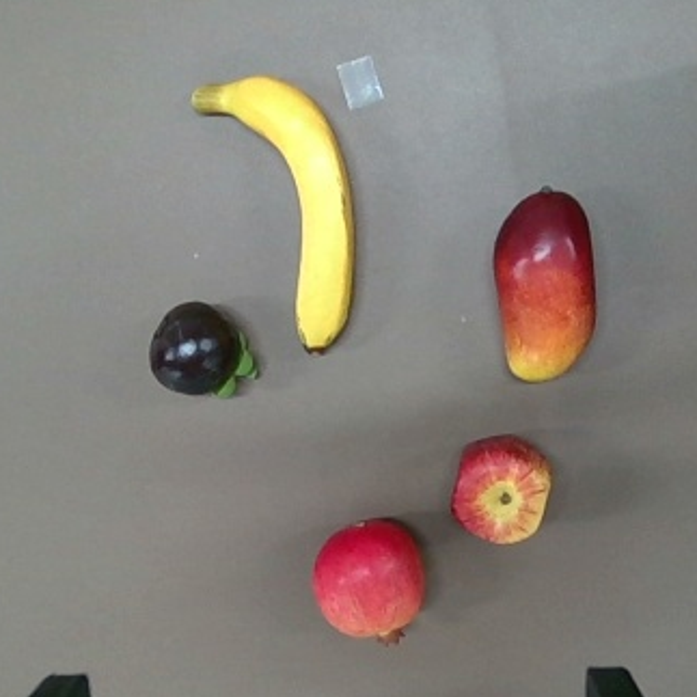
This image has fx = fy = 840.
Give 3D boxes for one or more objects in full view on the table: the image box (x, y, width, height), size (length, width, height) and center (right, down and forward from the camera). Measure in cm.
1. yellow banana: [190, 76, 164, 278], [18.5, 7.6, 3.4], [-3.1, -9.5, 55.7] cm
2. red pomegranate: [313, 520, 112, 125], [7.6, 6.9, 6.3], [1.6, 15.5, 57.7] cm

